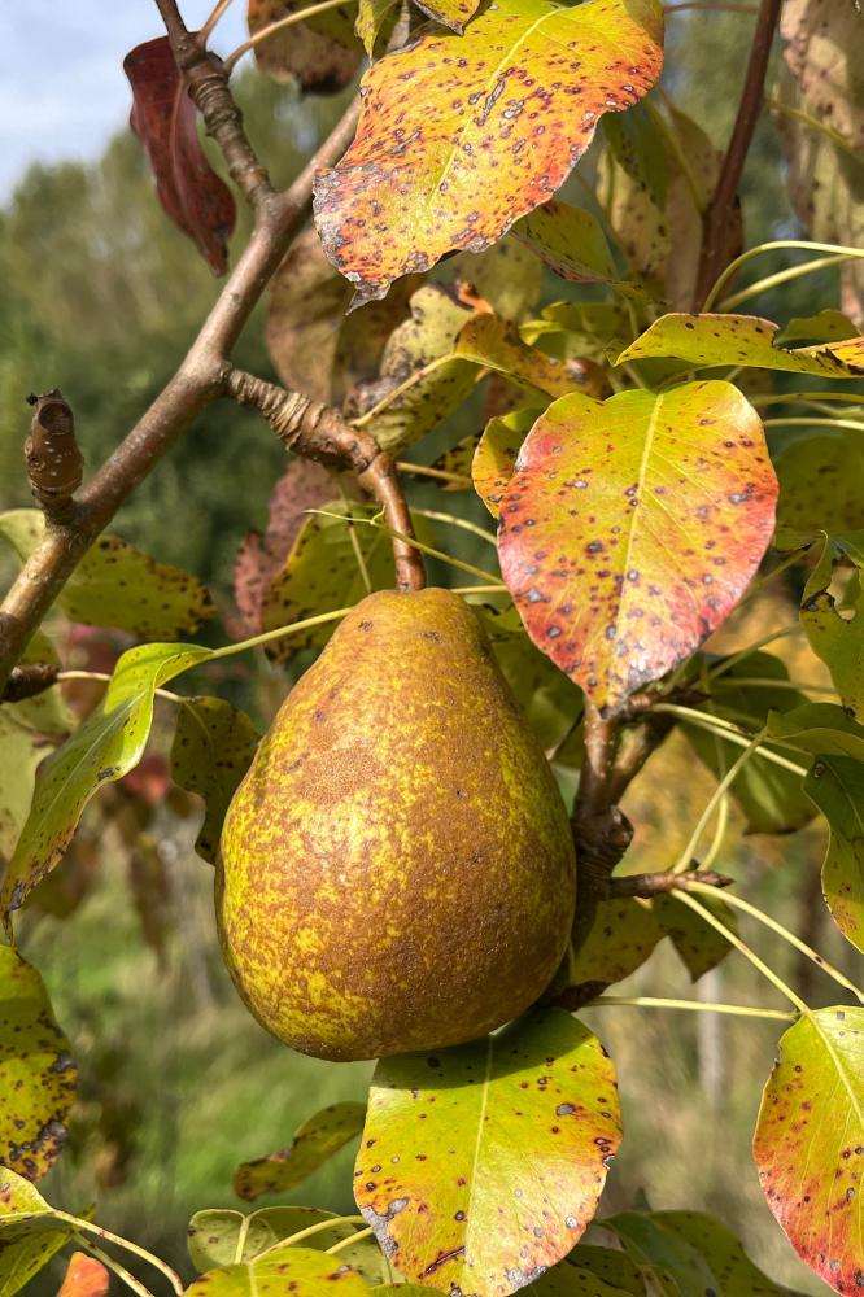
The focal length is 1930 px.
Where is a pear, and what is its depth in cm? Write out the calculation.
Pixel: (396, 846)
Edge pixels: (369, 1056), (427, 589)
Size in the image = √((427 - 369)² + (1056 - 589)²) = 471 px
Actual size ≈ 9.8 cm
Depth = focal length · actual size / size in the image = 1930 · 9.8 / 471 = 40.2 cm
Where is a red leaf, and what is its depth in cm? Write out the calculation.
Pixel: (178, 151)
Edge pixels: (139, 47), (222, 273)
Size in the image = √((222 - 139)² + (273 - 47)²) = 241 px
Actual size ≈ 6.6 cm
Depth = focal length · actual size / size in the image = 1930 · 6.6 / 241 = 52.9 cm
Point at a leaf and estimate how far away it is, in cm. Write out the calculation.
Pixel: (636, 529)
Edge pixels: (563, 669), (711, 381)
Size in the image = √((711 - 563)² + (669 - 381)²) = 324 px
Actual size ≈ 6.1 cm
Depth = focal length · actual size / size in the image = 1930 · 6.1 / 324 = 36.3 cm
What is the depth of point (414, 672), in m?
0.416
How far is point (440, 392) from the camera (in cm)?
49.0
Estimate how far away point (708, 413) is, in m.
0.389
